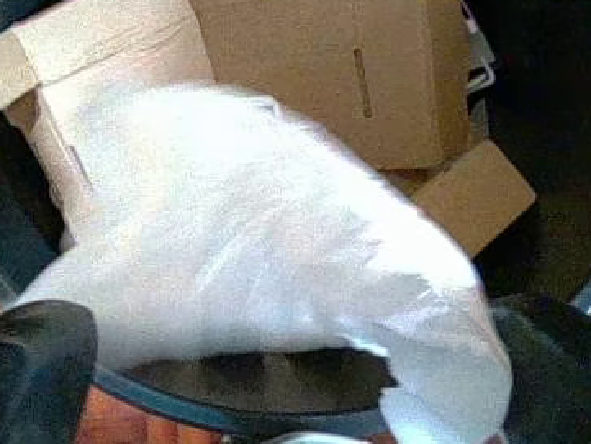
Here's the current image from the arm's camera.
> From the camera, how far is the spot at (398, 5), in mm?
Roughly 348 millimeters from the viewpoint.
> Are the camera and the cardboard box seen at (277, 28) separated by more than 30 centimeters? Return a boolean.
true
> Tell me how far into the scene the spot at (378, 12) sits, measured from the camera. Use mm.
Roughly 352 millimeters from the viewpoint.
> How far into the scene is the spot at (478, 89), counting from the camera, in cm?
Maybe 39.5 centimeters.
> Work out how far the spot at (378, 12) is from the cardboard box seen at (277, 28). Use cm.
roughly 5.7 centimeters
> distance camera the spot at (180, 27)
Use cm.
Roughly 38.1 centimeters.
